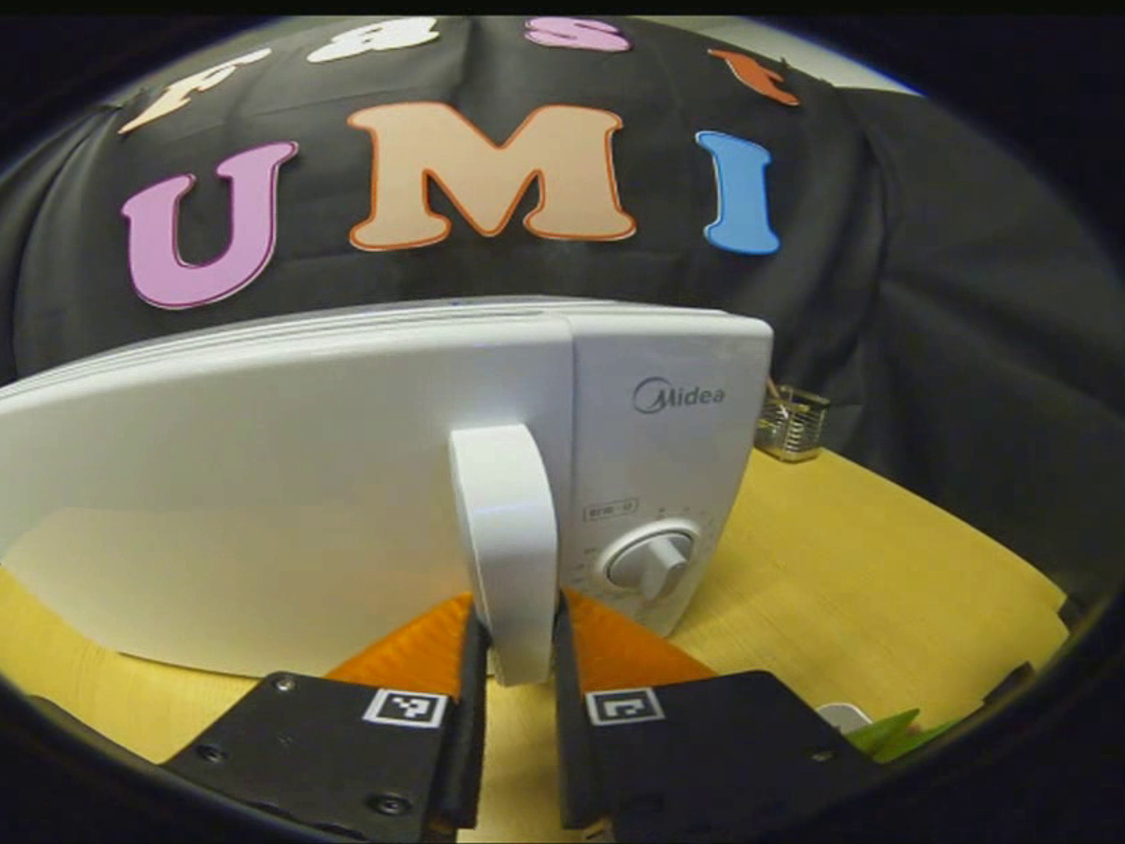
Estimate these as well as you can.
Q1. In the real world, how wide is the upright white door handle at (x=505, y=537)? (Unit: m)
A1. 0.02 metres

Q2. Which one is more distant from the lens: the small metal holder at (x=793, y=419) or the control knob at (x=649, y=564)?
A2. the small metal holder

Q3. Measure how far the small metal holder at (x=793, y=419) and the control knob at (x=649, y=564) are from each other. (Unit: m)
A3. 0.46 metres

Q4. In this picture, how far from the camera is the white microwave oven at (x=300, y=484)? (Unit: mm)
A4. 118 millimetres

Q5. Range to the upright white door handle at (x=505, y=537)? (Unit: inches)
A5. 4 inches

